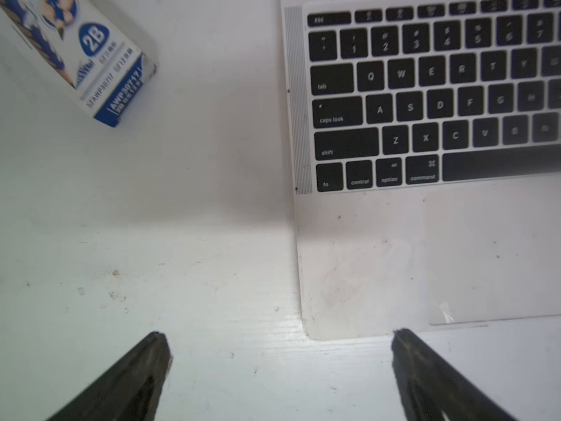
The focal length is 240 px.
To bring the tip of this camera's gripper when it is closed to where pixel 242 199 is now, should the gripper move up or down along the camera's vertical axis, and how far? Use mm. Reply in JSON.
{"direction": "up", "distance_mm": 56}

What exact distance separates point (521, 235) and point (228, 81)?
0.705ft

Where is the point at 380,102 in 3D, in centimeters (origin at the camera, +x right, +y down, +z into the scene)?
(6.3, -6.3, 14.8)

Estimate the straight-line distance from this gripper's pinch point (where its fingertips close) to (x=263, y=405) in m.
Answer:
0.116

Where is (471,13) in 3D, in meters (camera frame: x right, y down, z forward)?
(0.116, -0.112, 0.142)

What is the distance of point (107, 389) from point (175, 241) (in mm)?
103

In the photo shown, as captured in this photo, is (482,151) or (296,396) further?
(296,396)

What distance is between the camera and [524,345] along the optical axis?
0.168 meters

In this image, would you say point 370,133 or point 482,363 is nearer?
point 370,133

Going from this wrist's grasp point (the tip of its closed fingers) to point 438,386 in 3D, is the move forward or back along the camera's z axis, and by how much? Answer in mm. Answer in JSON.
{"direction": "back", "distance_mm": 26}

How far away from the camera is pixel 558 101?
14.7 centimetres

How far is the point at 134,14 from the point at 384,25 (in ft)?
0.512

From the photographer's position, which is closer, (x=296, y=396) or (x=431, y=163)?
(x=431, y=163)

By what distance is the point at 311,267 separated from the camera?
160 millimetres

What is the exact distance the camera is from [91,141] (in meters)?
0.156

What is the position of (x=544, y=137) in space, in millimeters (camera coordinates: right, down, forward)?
(168, -44, 149)

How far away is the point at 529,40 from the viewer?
0.471 feet

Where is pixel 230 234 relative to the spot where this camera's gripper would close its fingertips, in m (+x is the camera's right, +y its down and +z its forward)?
(-0.035, -0.034, 0.066)

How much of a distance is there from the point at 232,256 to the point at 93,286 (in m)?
0.100

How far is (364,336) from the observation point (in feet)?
0.544

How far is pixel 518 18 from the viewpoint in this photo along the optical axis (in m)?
0.142

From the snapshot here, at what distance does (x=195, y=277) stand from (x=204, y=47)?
14.2cm

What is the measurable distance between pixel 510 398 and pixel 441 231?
5.16 inches

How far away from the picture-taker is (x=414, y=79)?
0.479ft

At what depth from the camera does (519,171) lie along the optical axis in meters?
0.152
